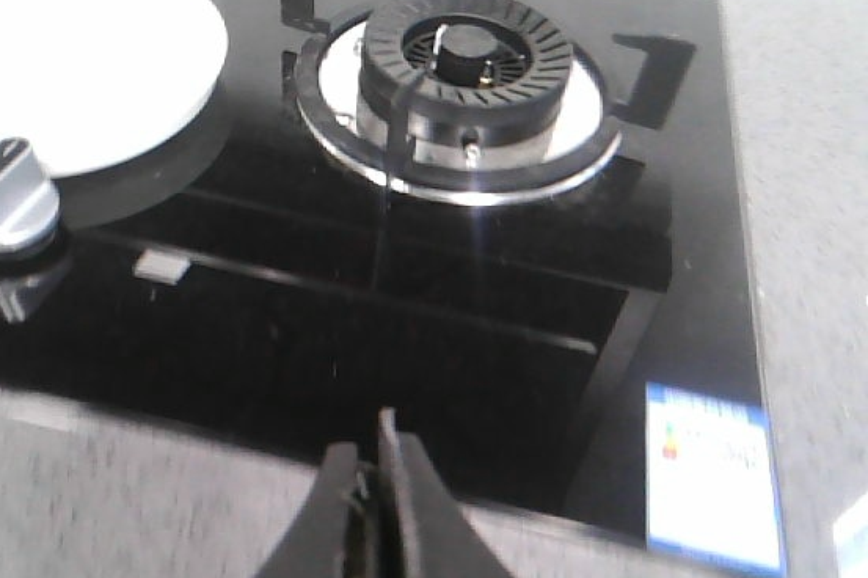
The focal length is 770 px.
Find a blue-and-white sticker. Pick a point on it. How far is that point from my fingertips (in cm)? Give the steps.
Where the fingertips would meet: at (380, 500), depth: about 11.7 cm
Blue-and-white sticker: at (713, 486), depth: about 27.6 cm
Ahead = object depth - fingertip depth = 27.6 - 11.7 = 15.9 cm
Right of the fingertips: about 12.2 cm
Down from the fingertips: about 3.8 cm
Total distance = sqrt(ahead^2 + right^2 + down^2) = sqrt(15.9^2 + 12.2^2 + 3.8^2) = 20.4 cm
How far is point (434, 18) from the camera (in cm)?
41.8
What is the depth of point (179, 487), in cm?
26.8
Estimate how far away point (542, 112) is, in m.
0.382
